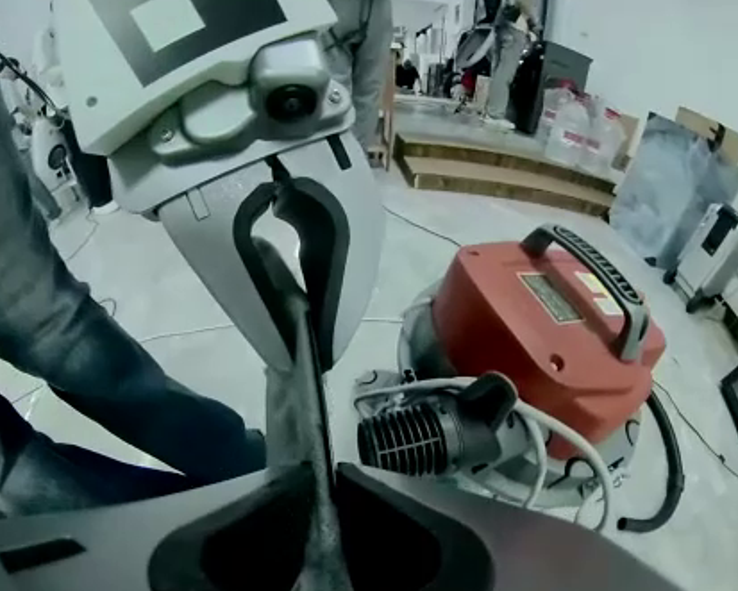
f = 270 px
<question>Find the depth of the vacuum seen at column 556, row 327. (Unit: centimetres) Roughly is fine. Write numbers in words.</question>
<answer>Nineteen centimetres.</answer>
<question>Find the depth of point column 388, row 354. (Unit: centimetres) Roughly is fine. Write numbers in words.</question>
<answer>Seventy-two centimetres.</answer>
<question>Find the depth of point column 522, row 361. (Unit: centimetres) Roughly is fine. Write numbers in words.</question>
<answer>Seventeen centimetres.</answer>
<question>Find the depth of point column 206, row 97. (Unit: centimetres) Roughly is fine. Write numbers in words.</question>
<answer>Eight centimetres.</answer>
